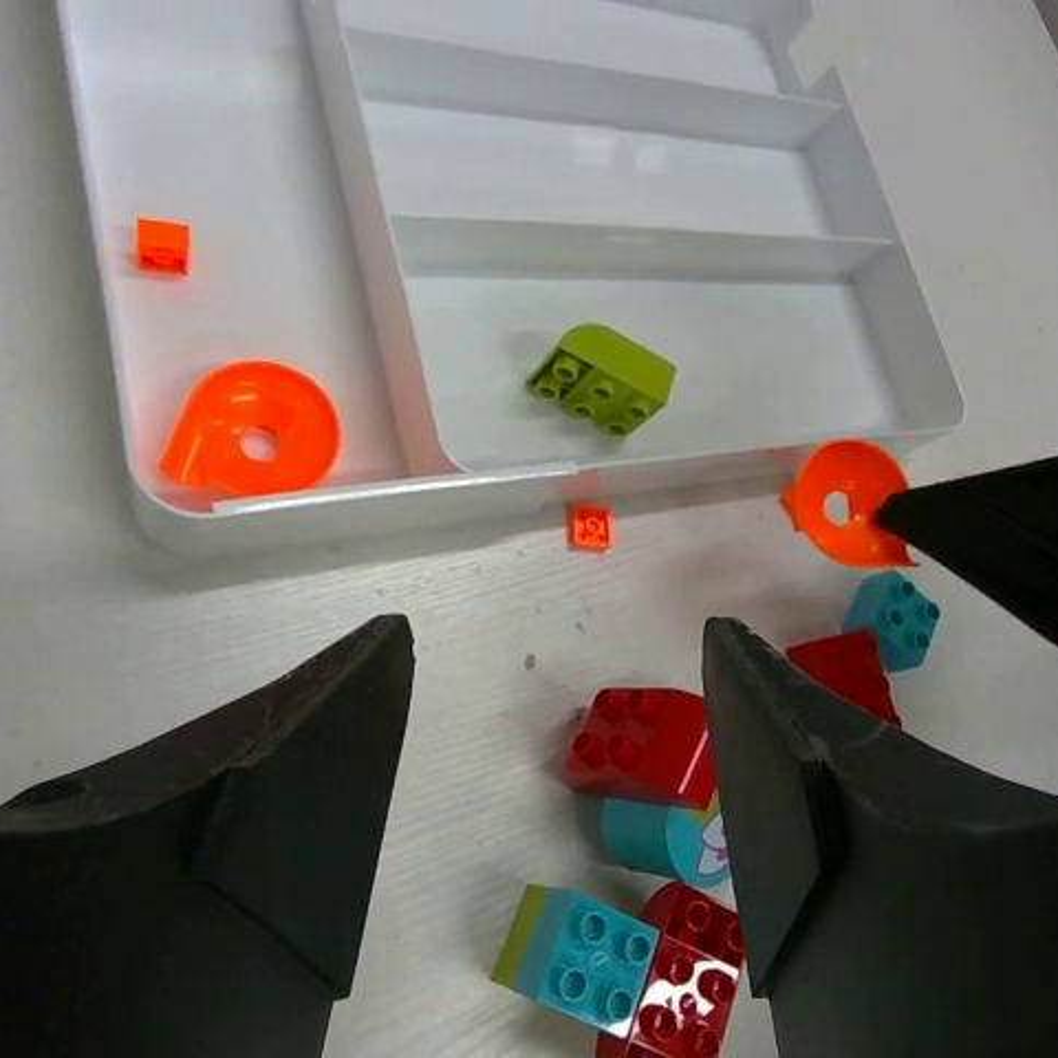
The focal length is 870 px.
To approach the lime brick at (602, 378) from the side facing the teal brick at (889, 616), do I come in from the left or right, in the camera view? -> right
If the image were mirrored left to right before planning, on which side, left or right, would the tiny orange square at (159, 243) appear? -> right
If x increases rightward in the image, is the image x of the tiny orange square at (159, 243) minus the image x of the teal brick at (889, 616) positive or negative? -> negative
In a y-up frame laid over the photo, is the y component of the offset vector from the tiny orange square at (159, 243) toward the teal brick at (889, 616) negative or positive? -> negative
